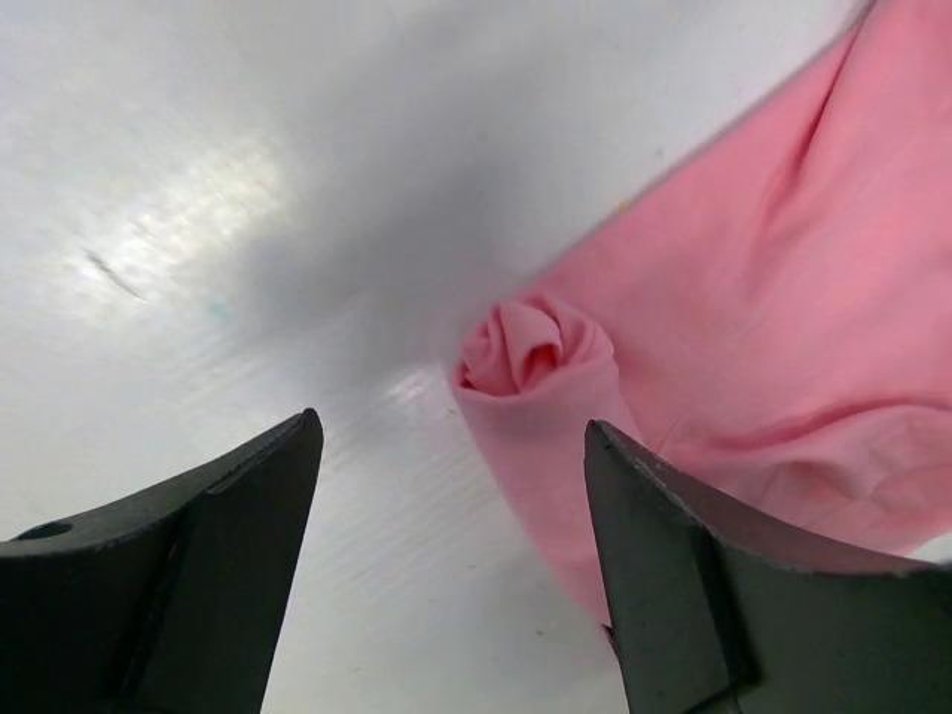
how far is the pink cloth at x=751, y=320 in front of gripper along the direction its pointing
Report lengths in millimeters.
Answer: Roughly 80 mm.
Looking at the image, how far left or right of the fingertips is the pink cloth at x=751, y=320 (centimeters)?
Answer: Right 11.6 cm.
